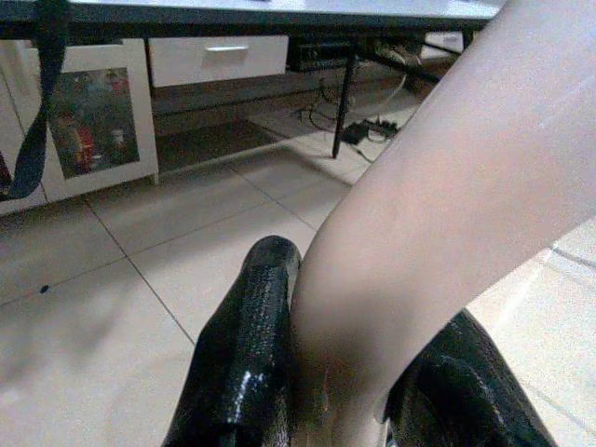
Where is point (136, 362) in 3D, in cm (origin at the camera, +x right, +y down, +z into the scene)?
(-33.3, 29.3, 76.9)

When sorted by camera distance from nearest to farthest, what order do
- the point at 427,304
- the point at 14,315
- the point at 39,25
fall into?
1. the point at 427,304
2. the point at 39,25
3. the point at 14,315

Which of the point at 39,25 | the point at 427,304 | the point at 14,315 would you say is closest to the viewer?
the point at 427,304

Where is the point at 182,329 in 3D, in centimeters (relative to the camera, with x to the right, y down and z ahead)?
(-26.1, 24.4, 84.0)

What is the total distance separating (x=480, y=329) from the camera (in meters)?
0.06

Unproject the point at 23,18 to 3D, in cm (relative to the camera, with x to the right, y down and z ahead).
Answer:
(-23.3, -17.1, 31.8)

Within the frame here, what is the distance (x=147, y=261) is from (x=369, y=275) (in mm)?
1018

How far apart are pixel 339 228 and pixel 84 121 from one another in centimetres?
115.6

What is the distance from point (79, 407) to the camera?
0.69 m

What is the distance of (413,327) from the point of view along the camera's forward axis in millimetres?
57

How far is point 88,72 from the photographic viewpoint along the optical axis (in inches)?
37.56

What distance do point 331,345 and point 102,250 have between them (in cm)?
107.1

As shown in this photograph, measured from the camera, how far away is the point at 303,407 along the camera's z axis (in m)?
0.07

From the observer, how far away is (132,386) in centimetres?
73.0

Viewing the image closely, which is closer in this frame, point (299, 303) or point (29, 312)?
point (299, 303)

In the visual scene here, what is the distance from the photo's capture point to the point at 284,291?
67 mm

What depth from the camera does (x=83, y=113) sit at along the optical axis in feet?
3.30

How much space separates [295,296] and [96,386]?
825 millimetres

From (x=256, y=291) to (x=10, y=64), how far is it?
1092 mm

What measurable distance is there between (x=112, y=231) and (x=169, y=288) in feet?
0.94

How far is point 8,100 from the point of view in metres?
0.89

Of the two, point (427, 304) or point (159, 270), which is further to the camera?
point (159, 270)

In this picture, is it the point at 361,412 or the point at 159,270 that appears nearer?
the point at 361,412
